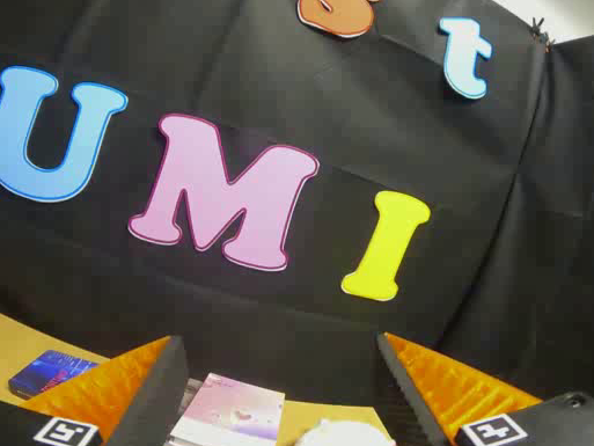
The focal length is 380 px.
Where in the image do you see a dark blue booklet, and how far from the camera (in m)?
[50, 371], 0.541 m

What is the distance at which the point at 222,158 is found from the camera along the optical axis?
2.658 ft

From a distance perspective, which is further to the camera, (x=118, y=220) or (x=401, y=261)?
(x=401, y=261)

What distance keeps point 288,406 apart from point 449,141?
2.820 ft

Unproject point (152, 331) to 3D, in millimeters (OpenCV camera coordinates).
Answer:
(-332, 297, 808)

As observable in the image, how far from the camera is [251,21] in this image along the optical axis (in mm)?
793

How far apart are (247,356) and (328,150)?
0.593 m

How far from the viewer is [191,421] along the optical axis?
505mm

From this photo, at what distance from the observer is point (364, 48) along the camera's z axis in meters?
0.881

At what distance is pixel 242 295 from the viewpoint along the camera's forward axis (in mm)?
844

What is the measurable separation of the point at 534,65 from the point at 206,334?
136.8 cm

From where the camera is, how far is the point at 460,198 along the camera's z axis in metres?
0.962

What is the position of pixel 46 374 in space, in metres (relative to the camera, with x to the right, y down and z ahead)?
(-0.443, 0.328, 0.525)

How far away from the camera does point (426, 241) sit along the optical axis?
0.948 m

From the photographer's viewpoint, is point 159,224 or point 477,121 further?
point 477,121

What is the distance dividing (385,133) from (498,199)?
1.375 ft

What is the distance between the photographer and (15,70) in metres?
0.678
